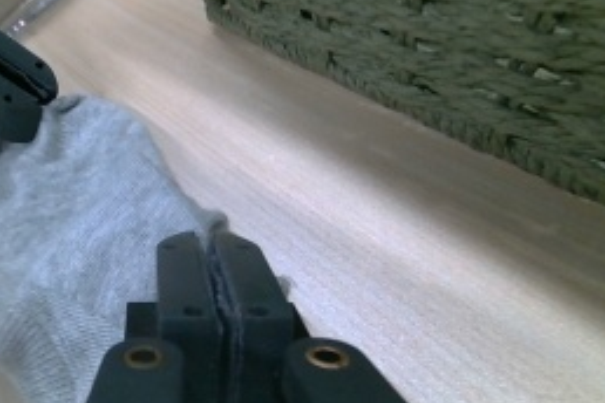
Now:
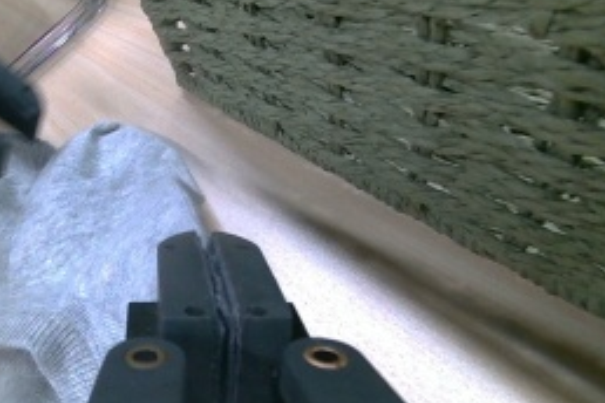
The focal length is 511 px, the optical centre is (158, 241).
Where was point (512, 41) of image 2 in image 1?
out of view
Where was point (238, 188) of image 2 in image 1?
[281, 129]
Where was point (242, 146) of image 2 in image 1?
[285, 84]
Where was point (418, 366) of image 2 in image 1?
[506, 320]
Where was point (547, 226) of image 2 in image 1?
out of view
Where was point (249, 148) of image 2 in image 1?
[293, 86]
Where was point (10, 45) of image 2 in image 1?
out of view
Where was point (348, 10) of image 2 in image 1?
out of view
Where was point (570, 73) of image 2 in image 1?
out of view
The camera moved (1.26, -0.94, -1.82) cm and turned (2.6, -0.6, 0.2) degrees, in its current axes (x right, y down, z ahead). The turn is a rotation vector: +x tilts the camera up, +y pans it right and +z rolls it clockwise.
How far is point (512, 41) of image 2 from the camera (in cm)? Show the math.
Same point in image 1: out of view, so can't triangulate
Estimated depth ~ 8.7 cm
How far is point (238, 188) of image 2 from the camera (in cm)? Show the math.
Same point in image 1: (281, 129)
Lens distortion: small
Without the rotation = (281, 129) rotated by (-2.6, 0.6, -0.2) degrees = (285, 152)
Disparity in x = 285 - 238 = 47 px
Pixels from centre = 285 - 158 = 127 px
Depth = (focal length * move right - pixels from centre * move ahead) / disparity = (511 * 1.26 - 127 * (-1.82)) / 47 = (643.86 - (-231.14)) / 47 = 875 / 47 = 18.6 cm
